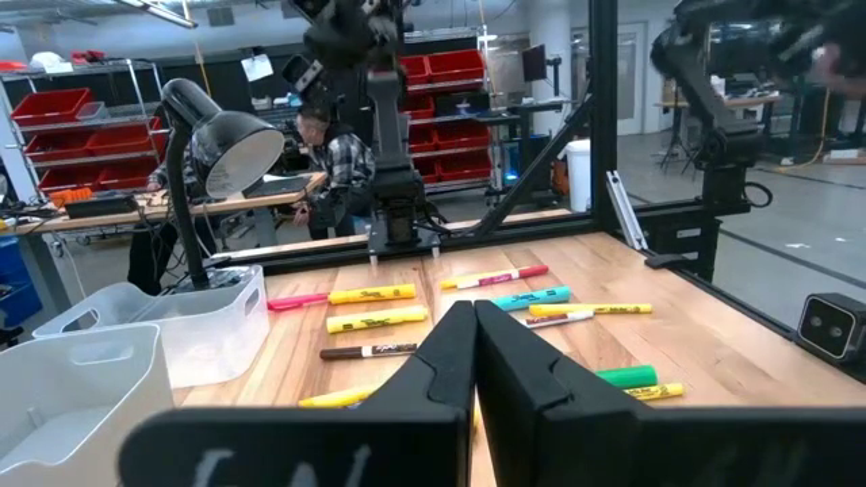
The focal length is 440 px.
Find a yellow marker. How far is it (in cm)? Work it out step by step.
Location: (393, 317)
Edges: (328, 326), (427, 311)
Span in pixels = √((427 − 328)² + (326 − 311)²) = 100 px
True span ≈ 12.0 cm
Distance from the camera = focal length × true span / span in pixels = 440 × 12.0 / 100 = 52.8 cm
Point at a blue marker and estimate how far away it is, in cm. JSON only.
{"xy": [555, 295], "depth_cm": 53.6}
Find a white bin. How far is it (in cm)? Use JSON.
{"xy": [88, 387], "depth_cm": 42.2}
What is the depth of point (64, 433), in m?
0.393
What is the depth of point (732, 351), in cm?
41.1
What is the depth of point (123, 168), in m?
4.054
